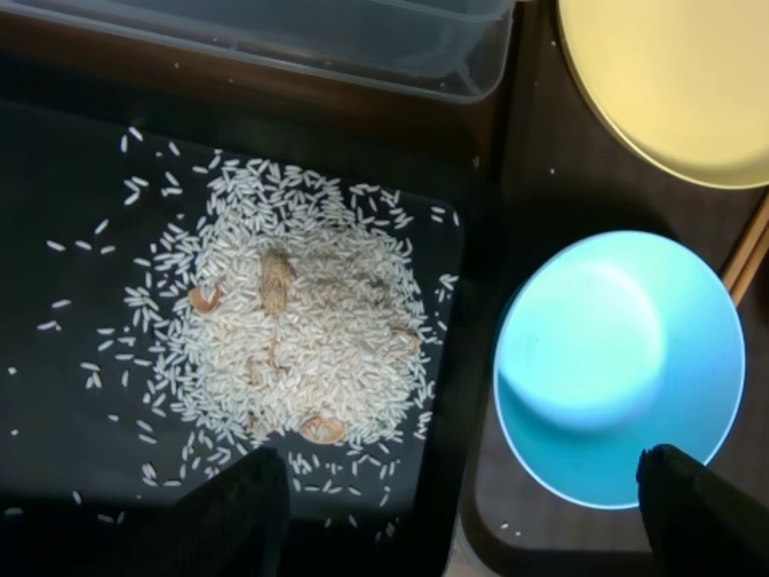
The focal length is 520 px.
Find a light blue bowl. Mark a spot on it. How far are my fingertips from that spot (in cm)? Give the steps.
Where the fingertips would meet: at (455, 474), depth ≈ 9.5 cm
Light blue bowl: at (619, 363), depth ≈ 26.6 cm
Forward = object depth − fingertip depth = 26.6 − 9.5 = 17.1 cm
Right of the fingertips ≈ 8.2 cm
Down from the fingertips ≈ 0.4 cm
Distance = √(forward² + right² + down²) = √(17.1² + 8.2² + 0.4²) = 19.0 cm
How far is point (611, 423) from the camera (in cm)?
26.5
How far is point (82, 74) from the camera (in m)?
0.189
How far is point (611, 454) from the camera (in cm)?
25.6
